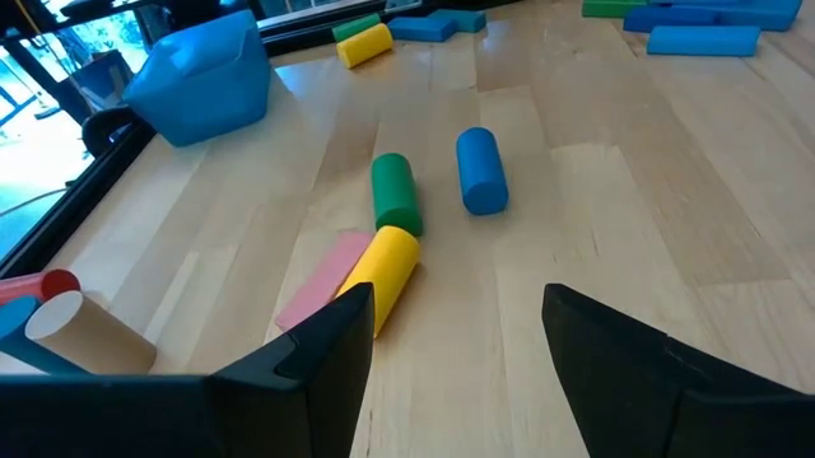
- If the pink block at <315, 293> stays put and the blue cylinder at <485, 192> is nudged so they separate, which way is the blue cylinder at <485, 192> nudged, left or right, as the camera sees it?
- right
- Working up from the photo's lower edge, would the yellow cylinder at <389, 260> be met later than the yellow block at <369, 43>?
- no
